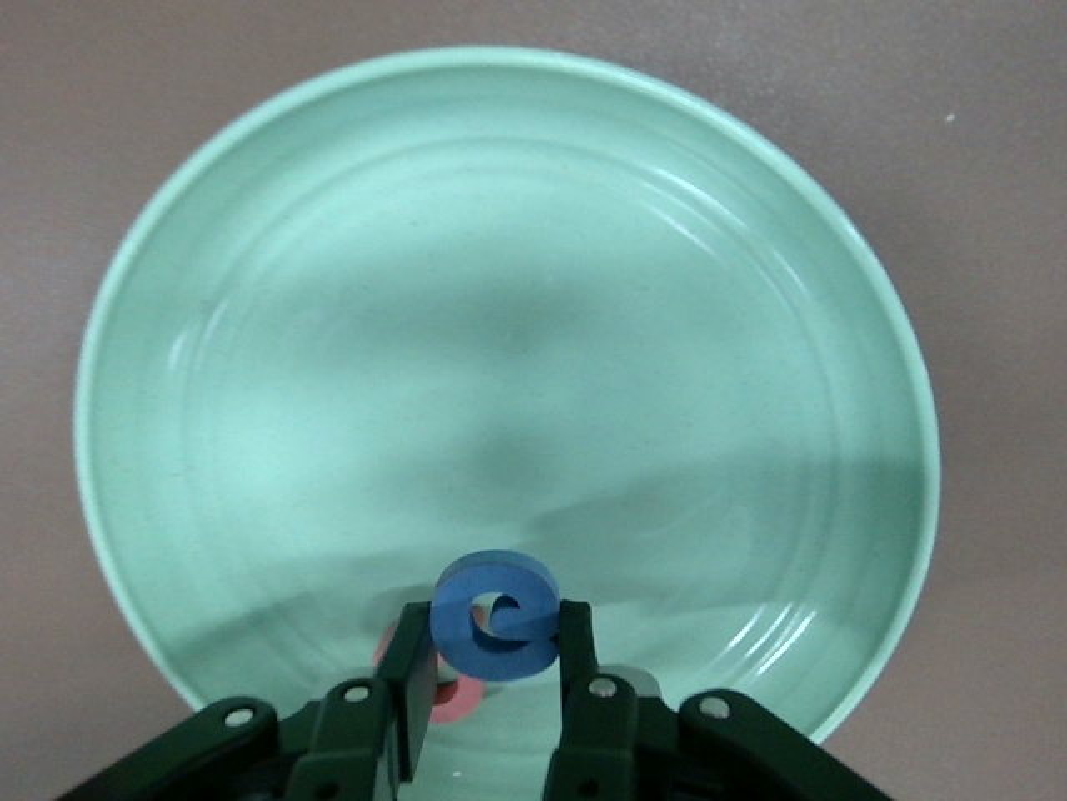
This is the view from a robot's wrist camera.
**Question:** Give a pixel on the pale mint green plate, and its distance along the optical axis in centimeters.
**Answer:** (502, 301), 15.8 centimetres

